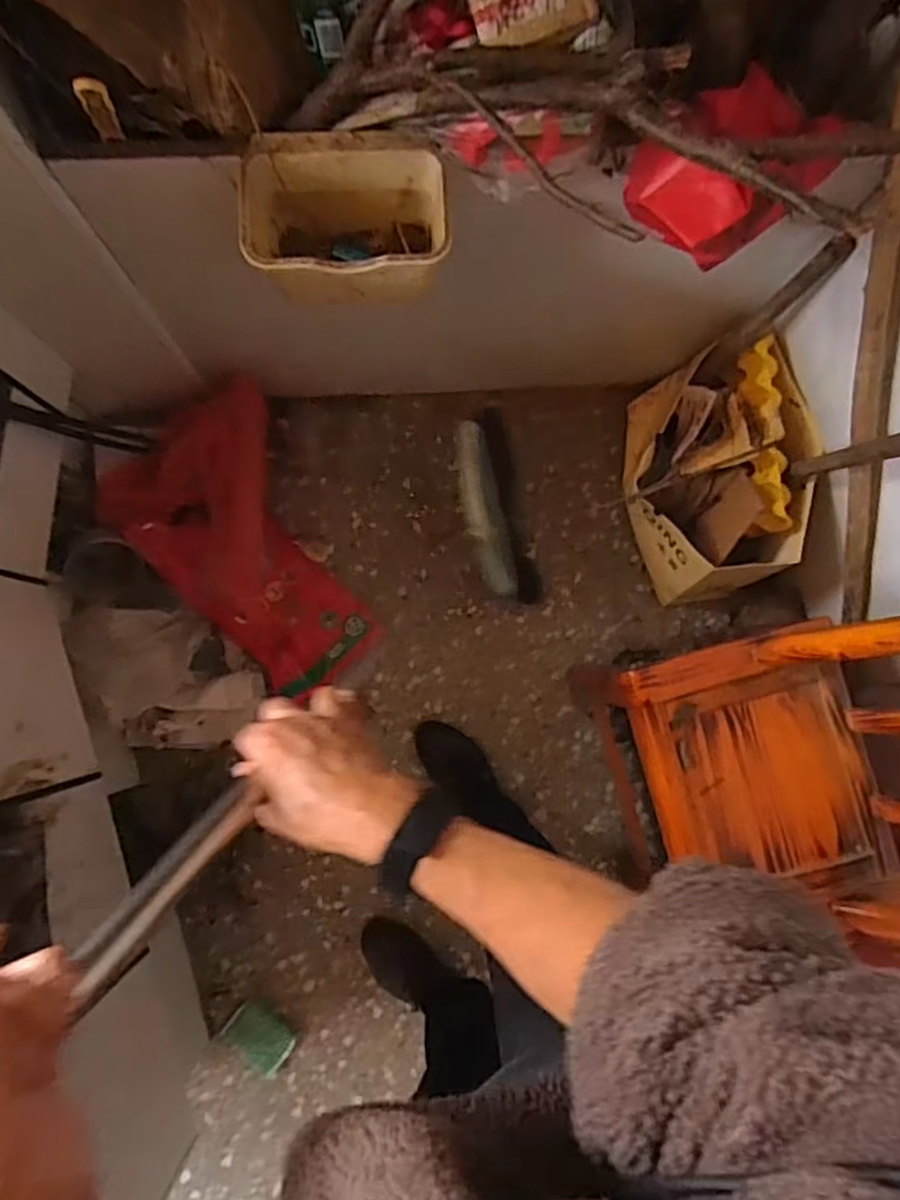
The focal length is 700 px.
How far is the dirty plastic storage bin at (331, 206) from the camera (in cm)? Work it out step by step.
Endpoints: (237, 217), (449, 218)
Real span ~ 22.4 cm
Span in the image = sqrt((449 - 237)**2 + (218 - 217)**2) = 212 px
Depth = focal length * real span / span in the image = 700 * 22.4 / 212 = 74.0 cm
